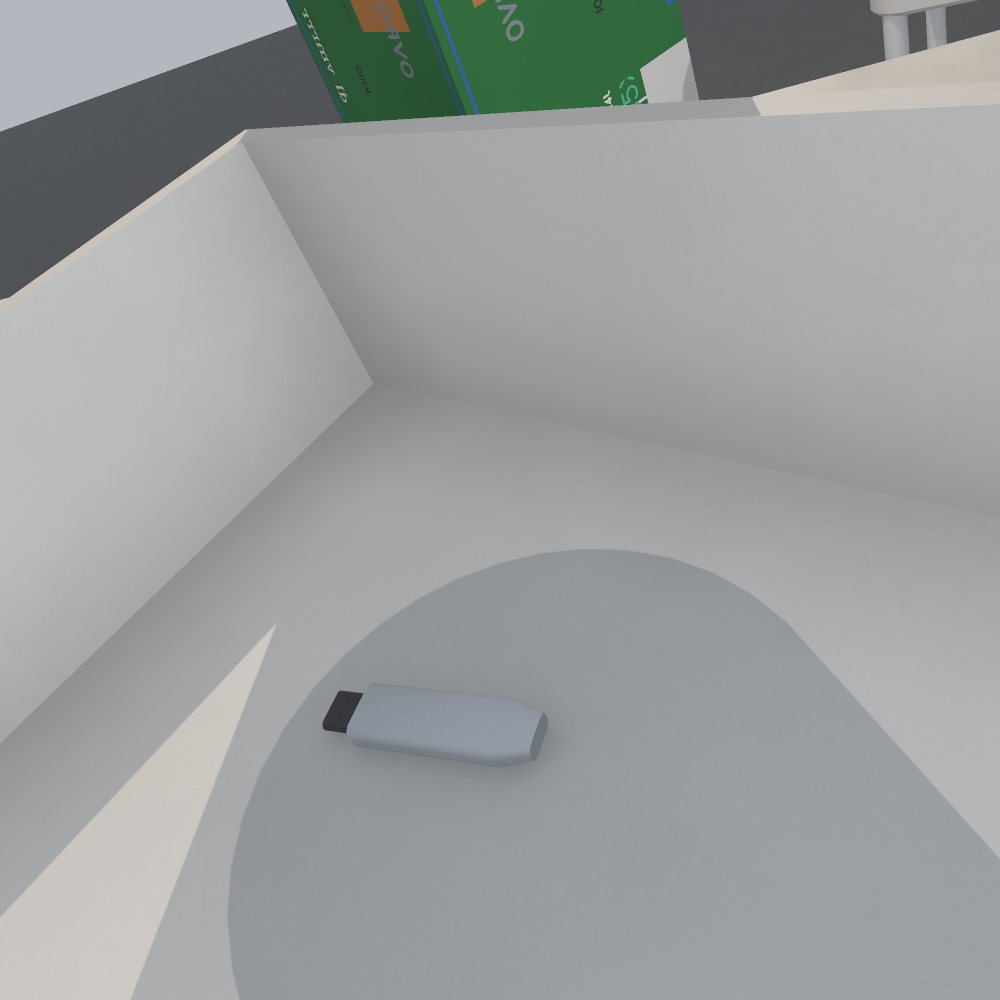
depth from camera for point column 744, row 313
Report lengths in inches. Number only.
6.3

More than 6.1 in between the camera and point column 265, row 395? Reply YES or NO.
YES

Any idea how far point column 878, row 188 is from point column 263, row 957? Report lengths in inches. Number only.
5.8

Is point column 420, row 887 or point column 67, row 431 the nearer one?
point column 420, row 887

